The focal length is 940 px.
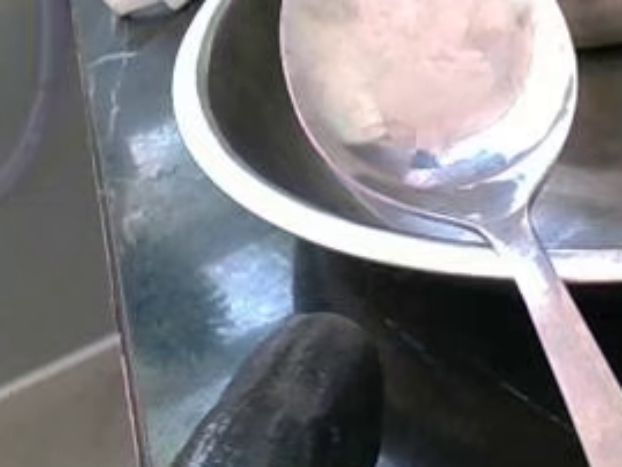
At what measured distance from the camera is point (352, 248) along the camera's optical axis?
0.414 ft

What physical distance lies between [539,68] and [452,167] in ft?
0.063

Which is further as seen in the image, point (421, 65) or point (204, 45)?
point (204, 45)

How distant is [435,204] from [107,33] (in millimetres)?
204

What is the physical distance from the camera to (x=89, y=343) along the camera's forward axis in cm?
57.7

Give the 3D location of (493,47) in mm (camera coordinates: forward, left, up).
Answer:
(136, -27, 27)

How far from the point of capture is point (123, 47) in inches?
11.68

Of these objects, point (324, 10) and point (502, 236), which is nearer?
point (502, 236)

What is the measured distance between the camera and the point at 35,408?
566 mm

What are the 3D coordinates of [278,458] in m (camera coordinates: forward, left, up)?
(0.070, 0.002, -0.017)

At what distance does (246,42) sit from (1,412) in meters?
0.437

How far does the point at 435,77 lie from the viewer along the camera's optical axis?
0.137 m

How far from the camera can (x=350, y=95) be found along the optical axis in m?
0.142

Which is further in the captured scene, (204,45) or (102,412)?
(102,412)

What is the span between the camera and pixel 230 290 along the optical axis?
176 mm

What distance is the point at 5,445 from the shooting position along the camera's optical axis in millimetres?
553

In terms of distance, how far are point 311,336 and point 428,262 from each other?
3.0 centimetres

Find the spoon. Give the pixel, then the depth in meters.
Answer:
(618, 414), 0.091 meters
